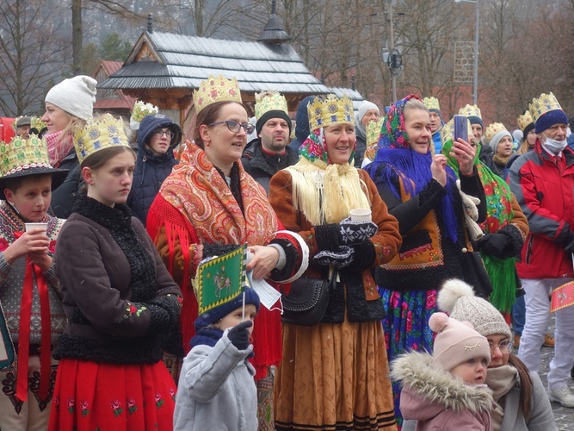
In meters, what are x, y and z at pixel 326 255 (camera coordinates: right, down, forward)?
(0.23, 0.23, 5.37)

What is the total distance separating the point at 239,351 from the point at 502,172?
26.7ft

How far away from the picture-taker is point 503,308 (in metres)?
7.33

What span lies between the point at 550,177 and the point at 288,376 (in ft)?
11.2

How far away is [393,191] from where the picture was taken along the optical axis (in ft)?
19.9

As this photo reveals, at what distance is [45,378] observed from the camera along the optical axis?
4.55 m

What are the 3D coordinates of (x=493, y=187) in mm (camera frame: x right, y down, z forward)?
(1541, -209, 6904)

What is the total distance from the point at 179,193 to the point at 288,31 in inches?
963

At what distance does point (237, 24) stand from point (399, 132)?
92.0ft

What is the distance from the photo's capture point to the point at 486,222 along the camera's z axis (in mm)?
7021

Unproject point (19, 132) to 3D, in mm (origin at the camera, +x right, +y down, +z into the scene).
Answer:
(-3922, -1217, 13464)

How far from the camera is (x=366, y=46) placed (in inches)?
1419

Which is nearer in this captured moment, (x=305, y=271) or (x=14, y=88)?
(x=305, y=271)

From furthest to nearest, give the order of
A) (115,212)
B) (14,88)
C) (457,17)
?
(457,17) → (14,88) → (115,212)

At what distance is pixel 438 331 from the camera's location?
13.5 ft

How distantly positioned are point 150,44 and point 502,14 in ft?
118

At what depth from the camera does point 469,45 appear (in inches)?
1606

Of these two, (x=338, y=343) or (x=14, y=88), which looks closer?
(x=338, y=343)

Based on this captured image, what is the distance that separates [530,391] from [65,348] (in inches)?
83.5

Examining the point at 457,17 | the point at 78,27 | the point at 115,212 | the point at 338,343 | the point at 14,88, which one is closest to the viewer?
the point at 115,212

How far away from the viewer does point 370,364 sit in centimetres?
547

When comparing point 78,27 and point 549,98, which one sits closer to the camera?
point 549,98

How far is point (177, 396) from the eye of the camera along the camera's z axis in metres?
3.91
